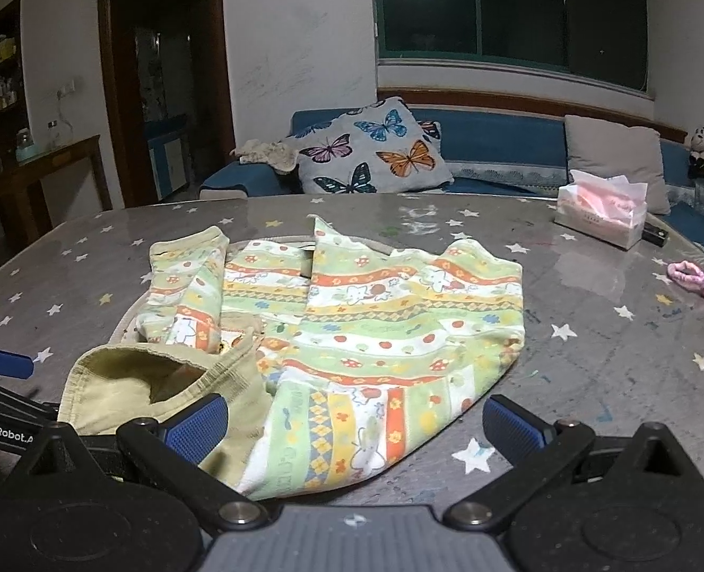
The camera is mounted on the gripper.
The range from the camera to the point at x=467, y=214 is 0.547 m.
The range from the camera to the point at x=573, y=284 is 0.366 m.
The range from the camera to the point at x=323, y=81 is 1.851 m.
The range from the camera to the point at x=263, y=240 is 0.493 m.
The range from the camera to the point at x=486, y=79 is 2.131 m.
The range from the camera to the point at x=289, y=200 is 0.628 m.
